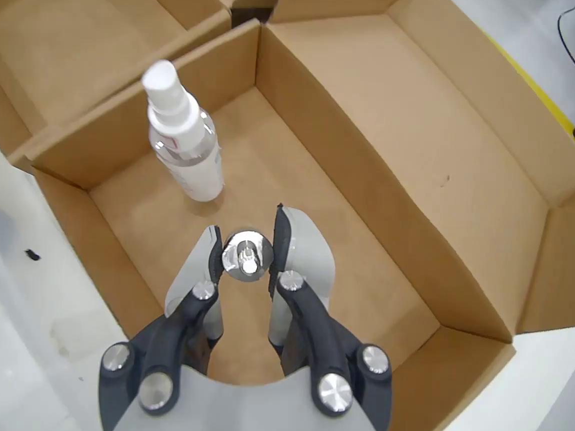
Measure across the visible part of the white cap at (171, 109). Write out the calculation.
True size: about 4.2 cm
Opposite edges: (146, 71), (195, 146)
Size in the image = sqrt((195 - 146)^2 + (146 - 71)^2) = 90 px
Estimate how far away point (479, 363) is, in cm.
16.2
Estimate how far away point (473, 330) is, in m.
0.186
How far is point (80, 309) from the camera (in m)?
0.215
